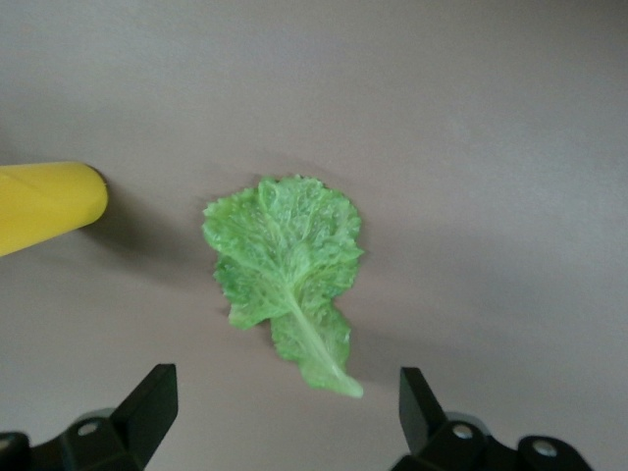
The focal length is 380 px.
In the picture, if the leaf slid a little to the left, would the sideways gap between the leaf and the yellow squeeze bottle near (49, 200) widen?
no

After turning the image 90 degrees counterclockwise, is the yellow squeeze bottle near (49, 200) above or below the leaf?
below

